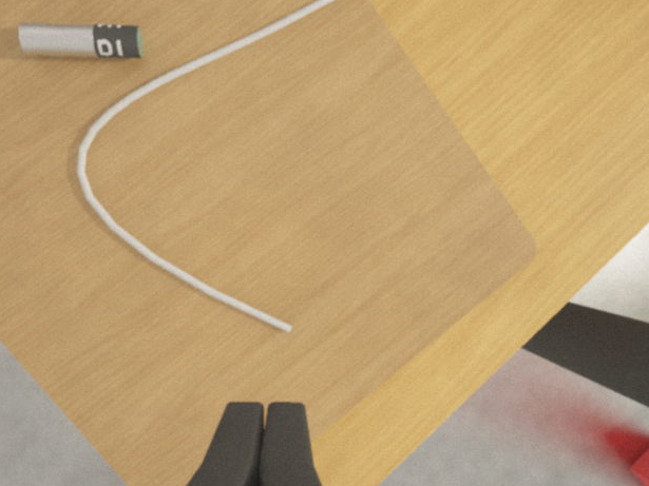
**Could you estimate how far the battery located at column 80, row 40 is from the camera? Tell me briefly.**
Maybe 10.9 inches.

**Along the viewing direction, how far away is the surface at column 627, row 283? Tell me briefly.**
Depth: 53.2 inches.

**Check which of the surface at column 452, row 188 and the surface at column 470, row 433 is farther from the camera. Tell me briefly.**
I'd go with the surface at column 470, row 433.

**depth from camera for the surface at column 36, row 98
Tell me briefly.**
It's roughly 11.5 inches from the lens.

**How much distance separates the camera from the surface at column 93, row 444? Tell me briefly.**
Close to 12.2 inches.

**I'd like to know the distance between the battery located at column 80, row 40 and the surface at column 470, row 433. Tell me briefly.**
Roughly 50.8 inches in a straight line.

